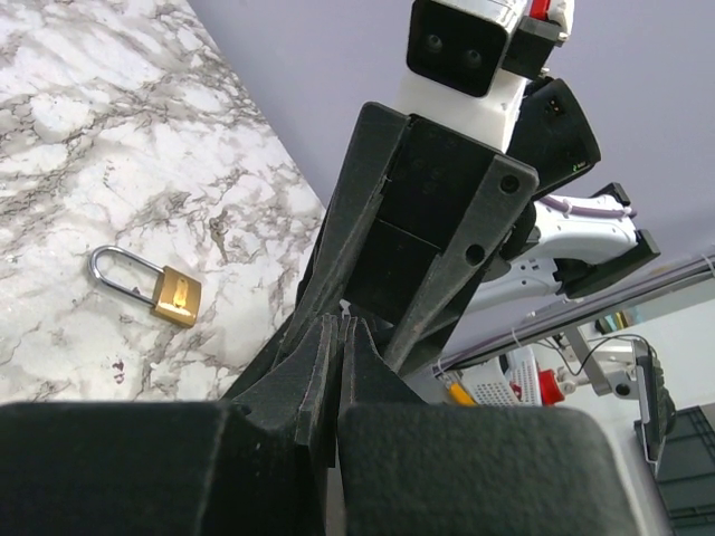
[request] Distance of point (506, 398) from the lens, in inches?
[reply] About 38.8 inches.
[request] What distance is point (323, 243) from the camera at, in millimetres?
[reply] Point (323, 243) sits about 181 millimetres away.
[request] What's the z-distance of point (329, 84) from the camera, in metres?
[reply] It's about 0.767 metres away.
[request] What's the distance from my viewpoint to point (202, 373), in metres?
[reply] Point (202, 373) sits about 0.456 metres away.
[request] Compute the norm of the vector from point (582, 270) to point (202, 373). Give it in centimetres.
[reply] My estimate is 43.8 centimetres.
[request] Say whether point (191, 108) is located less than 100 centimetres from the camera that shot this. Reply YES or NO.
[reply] YES
